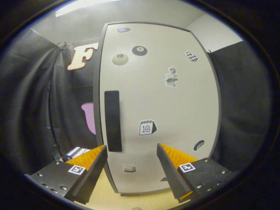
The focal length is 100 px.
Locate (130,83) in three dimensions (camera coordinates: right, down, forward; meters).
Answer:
(-0.021, -0.056, 0.213)

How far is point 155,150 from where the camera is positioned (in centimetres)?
22.0

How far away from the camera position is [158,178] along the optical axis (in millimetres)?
230

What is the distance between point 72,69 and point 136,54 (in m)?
0.70

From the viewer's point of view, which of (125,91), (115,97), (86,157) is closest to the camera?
(86,157)

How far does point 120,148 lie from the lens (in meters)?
0.19

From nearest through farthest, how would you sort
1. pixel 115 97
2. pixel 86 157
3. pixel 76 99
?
1. pixel 86 157
2. pixel 115 97
3. pixel 76 99

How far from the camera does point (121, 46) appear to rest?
0.710ft

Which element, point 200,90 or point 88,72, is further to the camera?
point 88,72

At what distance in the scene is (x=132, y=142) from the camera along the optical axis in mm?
214

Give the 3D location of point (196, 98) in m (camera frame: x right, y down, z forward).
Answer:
(0.155, -0.022, 0.228)

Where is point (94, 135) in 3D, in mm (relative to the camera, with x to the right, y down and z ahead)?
(-337, 255, 616)

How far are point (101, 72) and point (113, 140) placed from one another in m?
0.18

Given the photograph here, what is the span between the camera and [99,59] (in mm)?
209

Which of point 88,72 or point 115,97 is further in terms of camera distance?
point 88,72

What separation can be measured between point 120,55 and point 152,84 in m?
0.12

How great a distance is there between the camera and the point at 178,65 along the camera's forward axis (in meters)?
0.23

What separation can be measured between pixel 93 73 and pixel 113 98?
23.45 inches

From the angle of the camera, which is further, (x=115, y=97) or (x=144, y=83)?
(x=144, y=83)

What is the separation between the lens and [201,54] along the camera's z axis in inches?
9.39

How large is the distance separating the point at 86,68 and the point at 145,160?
78.2 cm

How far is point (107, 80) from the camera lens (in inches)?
8.19

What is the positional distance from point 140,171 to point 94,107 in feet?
0.82
